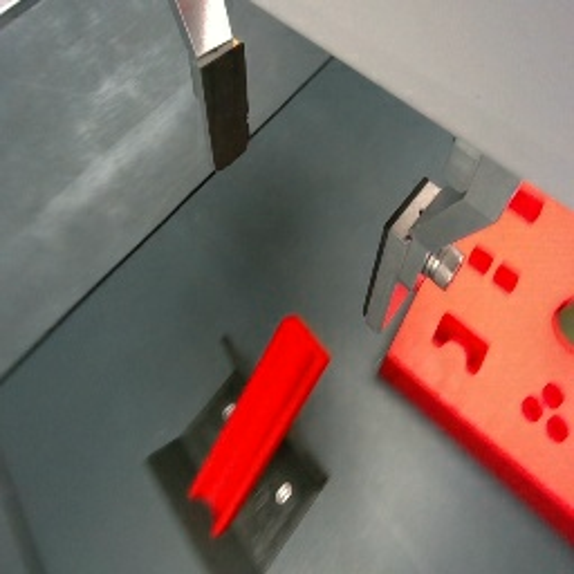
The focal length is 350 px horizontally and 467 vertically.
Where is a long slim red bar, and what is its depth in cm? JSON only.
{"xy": [294, 362], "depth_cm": 26.5}
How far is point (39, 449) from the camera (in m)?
0.35
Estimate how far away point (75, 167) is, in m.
0.38
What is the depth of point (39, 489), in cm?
33.6
